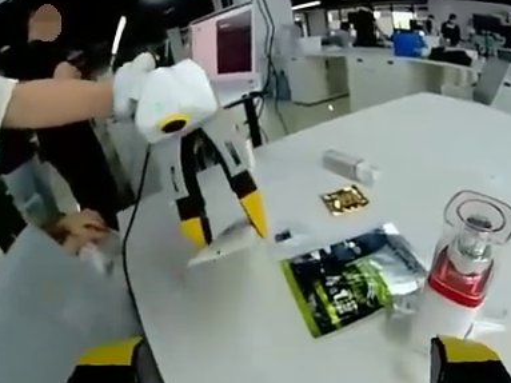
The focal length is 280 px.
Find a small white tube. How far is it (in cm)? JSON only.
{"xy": [350, 166], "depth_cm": 48.5}
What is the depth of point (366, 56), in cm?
241.8
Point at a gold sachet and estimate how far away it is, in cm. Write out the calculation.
Position in the image: (343, 199)
Opposite edges: (325, 205), (363, 195)
Span in pixels = √((363 − 325)² + (205 − 195)²) = 39 px
Real span ≈ 6.4 cm
Distance = focal length × real span ÷ span in pixels = 280 × 6.4 ÷ 39 = 45.9 cm
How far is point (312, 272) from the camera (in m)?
0.327
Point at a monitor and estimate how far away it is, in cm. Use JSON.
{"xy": [227, 43], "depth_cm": 66.3}
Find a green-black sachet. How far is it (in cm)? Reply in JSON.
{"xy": [354, 283], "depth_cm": 30.1}
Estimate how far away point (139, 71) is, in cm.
19.2
